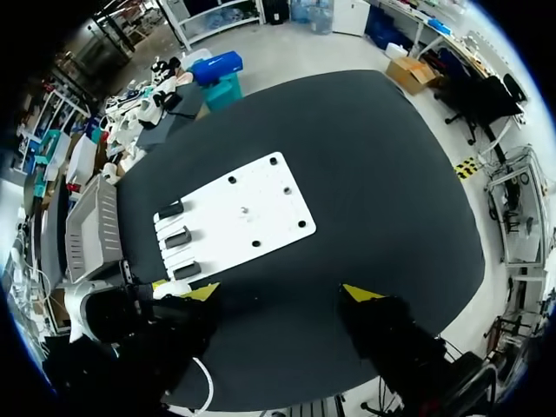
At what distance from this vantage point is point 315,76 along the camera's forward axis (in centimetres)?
35.7

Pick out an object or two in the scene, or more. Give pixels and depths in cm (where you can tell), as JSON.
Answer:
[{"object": "case", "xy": [175, 289]}, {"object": "board", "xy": [253, 209], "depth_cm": 30.8}]

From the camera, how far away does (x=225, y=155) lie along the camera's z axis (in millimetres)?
338

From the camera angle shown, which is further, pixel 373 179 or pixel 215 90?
pixel 215 90

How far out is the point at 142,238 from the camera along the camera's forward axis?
1.090 feet

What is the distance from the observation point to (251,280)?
11.74 inches

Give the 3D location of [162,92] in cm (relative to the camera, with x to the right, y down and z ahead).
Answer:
(-49.7, -52.6, 50.8)

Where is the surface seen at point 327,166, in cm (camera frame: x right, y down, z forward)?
(8.4, -9.4, 31.6)

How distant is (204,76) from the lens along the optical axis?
85.4 cm

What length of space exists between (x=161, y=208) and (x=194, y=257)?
14.2 centimetres

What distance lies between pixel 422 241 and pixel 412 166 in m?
0.156

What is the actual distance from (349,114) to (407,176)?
179 mm

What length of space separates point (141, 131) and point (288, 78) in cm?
129.5

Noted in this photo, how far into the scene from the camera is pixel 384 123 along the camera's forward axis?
12.63 inches

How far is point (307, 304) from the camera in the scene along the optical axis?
284 millimetres

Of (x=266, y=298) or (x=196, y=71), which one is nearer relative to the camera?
(x=266, y=298)

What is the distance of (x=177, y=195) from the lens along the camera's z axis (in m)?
0.336

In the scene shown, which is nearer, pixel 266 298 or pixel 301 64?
pixel 266 298
